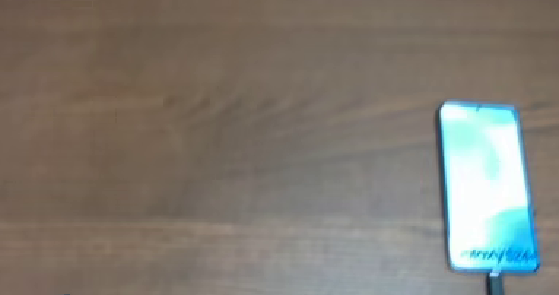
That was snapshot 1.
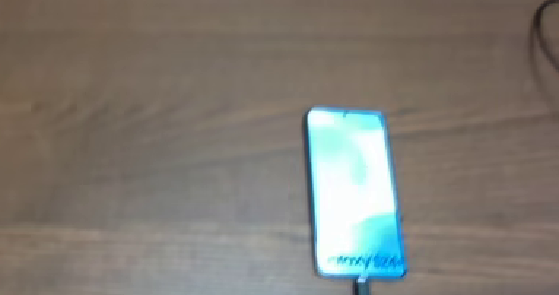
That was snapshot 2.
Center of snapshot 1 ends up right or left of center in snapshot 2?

left

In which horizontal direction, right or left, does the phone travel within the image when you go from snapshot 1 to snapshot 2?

left

